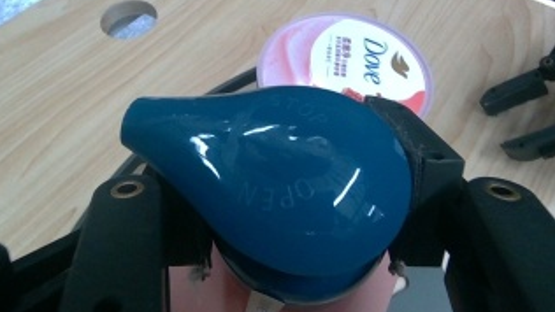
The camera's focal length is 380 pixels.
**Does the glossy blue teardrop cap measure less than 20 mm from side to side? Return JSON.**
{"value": false}

